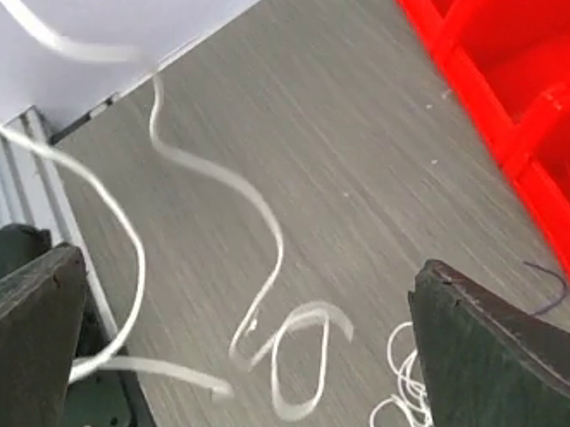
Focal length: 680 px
Q1. Identify the one closer to the camera: the spot at (x=379, y=391) or the spot at (x=229, y=303).
A1. spot at (x=379, y=391)

Q2. If I drew a straight line from the small coil at (x=403, y=403) to the spot at (x=229, y=303), how long would it be in centimetres? A rough figure will do. Number only.
A2. 16

Q3. Please verify whether the lens is less than 100 cm from the small coil at (x=403, y=403).
A3. Yes.

Q4. What's the z-distance of the spot at (x=238, y=403) from the camera in centimetres? A rough figure will do. Number only.
A4. 48

Q5. distance camera the spot at (x=414, y=147)
Give it in centimetres. A rough figure will do. Number only.
A5. 54

Q6. how about the spot at (x=255, y=116), is it farther than 35 cm from the camera
A6. Yes.

